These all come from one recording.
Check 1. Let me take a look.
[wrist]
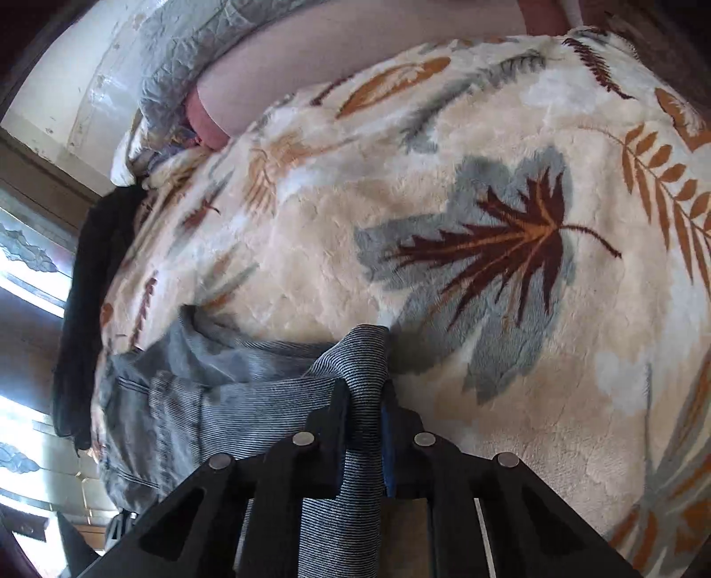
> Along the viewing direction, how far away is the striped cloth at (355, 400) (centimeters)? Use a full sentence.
The distance from the camera to the striped cloth at (355, 400) is 10.6 cm.
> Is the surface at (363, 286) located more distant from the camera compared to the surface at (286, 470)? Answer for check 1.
Yes.
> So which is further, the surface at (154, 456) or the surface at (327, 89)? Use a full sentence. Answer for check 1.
Between the surface at (154, 456) and the surface at (327, 89), the object deeper in the scene is the surface at (327, 89).
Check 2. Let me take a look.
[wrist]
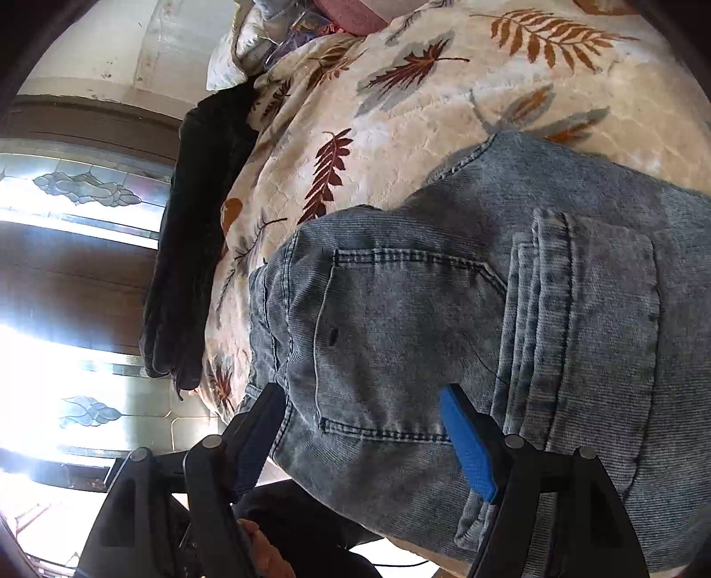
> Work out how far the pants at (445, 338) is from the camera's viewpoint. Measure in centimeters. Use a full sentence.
From where the picture was taken, the pants at (445, 338) are about 13.5 cm away.
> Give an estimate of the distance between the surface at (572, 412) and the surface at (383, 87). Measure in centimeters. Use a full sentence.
A string stretched from the surface at (572, 412) to the surface at (383, 87) would measure 33.9 cm.
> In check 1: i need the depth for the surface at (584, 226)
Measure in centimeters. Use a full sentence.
The estimated depth of the surface at (584, 226) from the camera is 10.2 cm.
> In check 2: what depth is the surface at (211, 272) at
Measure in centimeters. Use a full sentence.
The distance from the camera to the surface at (211, 272) comes out to 45.6 cm.
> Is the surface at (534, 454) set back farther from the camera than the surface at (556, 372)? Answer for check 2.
No.
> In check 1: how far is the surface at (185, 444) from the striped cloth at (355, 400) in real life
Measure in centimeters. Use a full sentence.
Taking depth into account, the striped cloth at (355, 400) and the surface at (185, 444) are 14.0 cm apart.
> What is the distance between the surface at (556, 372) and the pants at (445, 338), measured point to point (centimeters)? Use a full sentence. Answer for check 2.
The segment joining the surface at (556, 372) and the pants at (445, 338) has a length of 6.0 cm.
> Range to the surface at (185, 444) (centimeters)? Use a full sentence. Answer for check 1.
The distance from the camera to the surface at (185, 444) comes out to 14.7 cm.
